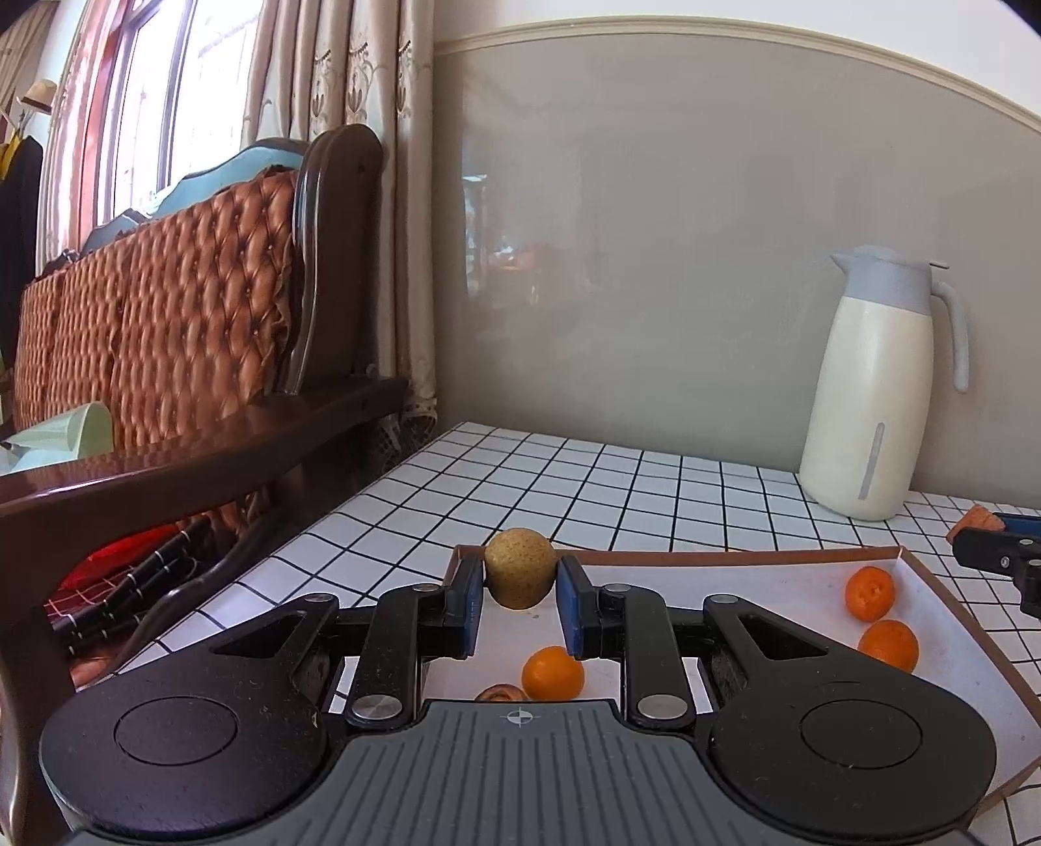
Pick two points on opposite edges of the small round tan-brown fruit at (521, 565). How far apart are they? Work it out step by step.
Actual size ≈ 2.5 cm
Endpoints: (521, 528), (521, 608)
Size in the image = 608 - 528 = 80 px
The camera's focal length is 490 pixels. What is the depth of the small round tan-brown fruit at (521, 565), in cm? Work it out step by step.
Depth = focal length × actual size / size in the image = 490 × 2.5 / 80 = 15.3 cm
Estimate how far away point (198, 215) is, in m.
0.535
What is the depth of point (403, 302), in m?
0.609
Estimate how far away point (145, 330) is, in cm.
58.8
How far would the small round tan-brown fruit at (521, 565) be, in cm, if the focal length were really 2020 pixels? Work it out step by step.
Depth = focal length × actual size / size in the image = 2020 × 2.5 / 80 = 63.1 cm
